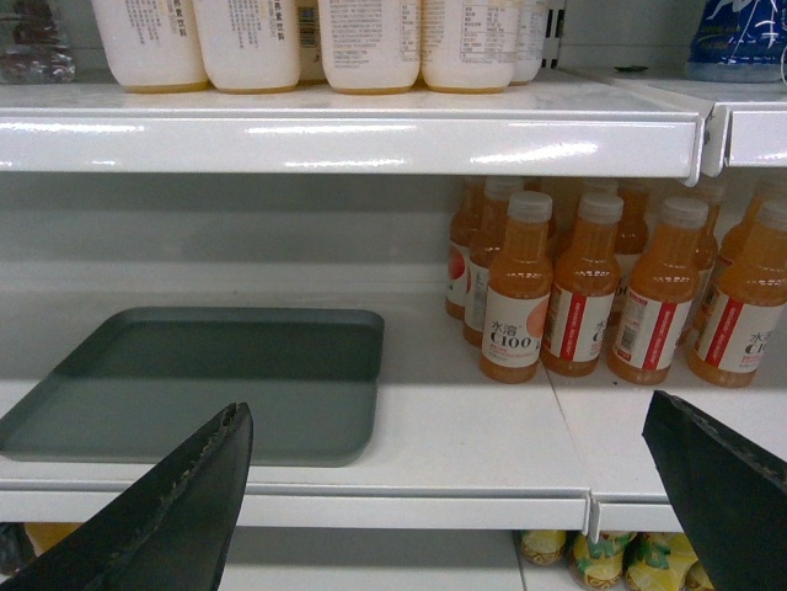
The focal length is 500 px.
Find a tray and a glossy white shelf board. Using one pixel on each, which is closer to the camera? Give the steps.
Tray: at (312, 406), depth ≈ 48.8 cm
Glossy white shelf board: at (567, 126), depth ≈ 26.4 cm
Depths: 26.4 < 48.8
Closer to the camera: glossy white shelf board
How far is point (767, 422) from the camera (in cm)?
47.4
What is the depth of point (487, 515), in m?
0.403
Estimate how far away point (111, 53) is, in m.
0.322
